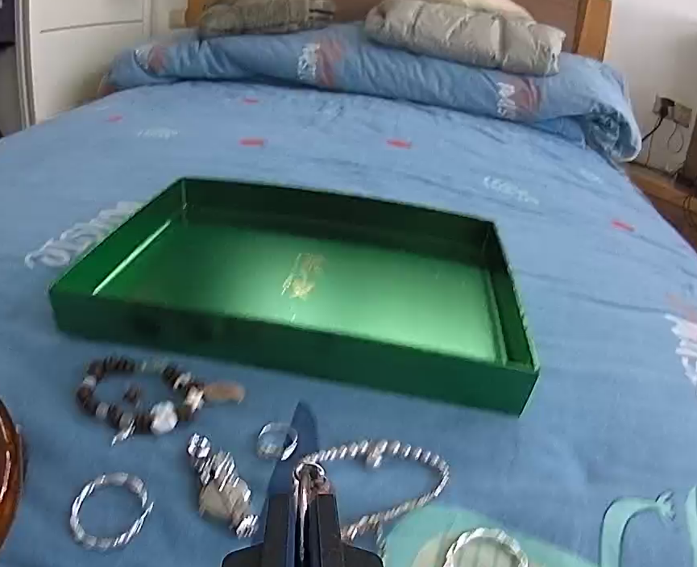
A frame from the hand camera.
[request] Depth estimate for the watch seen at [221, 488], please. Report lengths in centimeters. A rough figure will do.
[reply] Roughly 20 centimeters
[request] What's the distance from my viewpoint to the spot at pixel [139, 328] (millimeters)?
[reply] Roughly 276 millimeters
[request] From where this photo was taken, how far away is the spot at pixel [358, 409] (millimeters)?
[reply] Roughly 261 millimeters
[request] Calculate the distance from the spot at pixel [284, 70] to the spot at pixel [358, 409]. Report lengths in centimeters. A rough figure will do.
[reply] Roughly 127 centimeters
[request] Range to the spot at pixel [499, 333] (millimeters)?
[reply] Roughly 339 millimeters
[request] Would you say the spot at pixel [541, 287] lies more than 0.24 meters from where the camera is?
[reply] Yes
